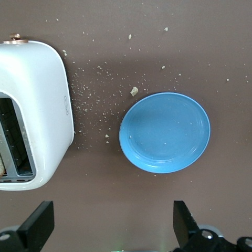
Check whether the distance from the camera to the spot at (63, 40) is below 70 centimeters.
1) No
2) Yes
2) Yes

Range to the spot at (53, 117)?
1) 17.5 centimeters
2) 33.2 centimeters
2) 33.2 centimeters

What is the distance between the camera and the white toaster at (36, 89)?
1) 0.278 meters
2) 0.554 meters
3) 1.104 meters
1) 0.278 meters

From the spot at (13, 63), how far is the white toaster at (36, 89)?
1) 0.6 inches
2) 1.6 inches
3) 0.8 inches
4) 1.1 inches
2) 1.6 inches

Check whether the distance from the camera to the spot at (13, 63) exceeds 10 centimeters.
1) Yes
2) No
1) Yes

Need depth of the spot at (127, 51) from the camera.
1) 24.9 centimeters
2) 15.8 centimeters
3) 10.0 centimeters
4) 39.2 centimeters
4) 39.2 centimeters

